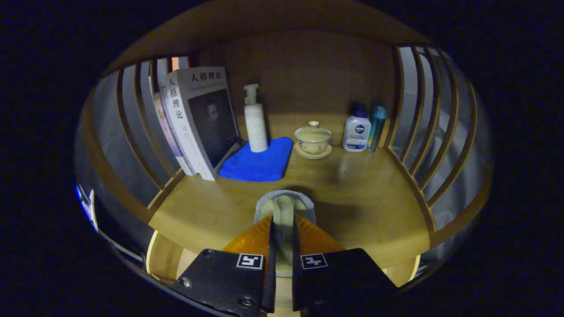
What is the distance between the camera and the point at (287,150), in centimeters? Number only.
32.6
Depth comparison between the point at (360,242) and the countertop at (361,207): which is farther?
countertop at (361,207)
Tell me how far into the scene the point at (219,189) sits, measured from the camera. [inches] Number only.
10.0
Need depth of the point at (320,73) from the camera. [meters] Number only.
0.245
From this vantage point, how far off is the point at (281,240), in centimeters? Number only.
11.0
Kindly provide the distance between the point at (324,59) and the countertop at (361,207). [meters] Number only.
0.340
